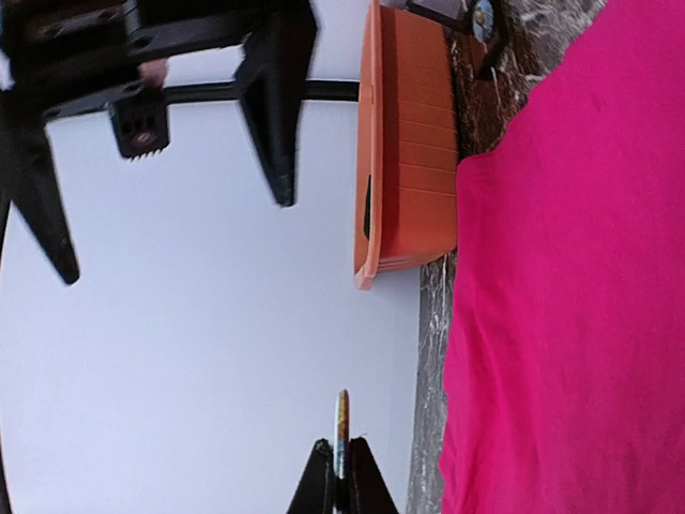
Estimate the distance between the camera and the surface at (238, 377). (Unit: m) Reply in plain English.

The camera sees the surface at (238, 377) at a depth of 0.599m.

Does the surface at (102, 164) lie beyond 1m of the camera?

nope

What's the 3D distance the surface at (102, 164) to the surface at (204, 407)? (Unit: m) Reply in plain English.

Measured point to point, the surface at (102, 164) and the surface at (204, 407) are 0.546m apart.

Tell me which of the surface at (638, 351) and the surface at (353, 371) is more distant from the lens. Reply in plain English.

In this photo, of the surface at (638, 351) and the surface at (353, 371), the more distant one is the surface at (353, 371).

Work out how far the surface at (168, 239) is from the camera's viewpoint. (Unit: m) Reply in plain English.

The distance from the camera to the surface at (168, 239) is 0.640m.

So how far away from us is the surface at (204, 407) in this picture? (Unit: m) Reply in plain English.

Seen from the camera, the surface at (204, 407) lies at a depth of 0.590m.

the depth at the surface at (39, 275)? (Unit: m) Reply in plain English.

The distance between the lens and the surface at (39, 275) is 0.627m.

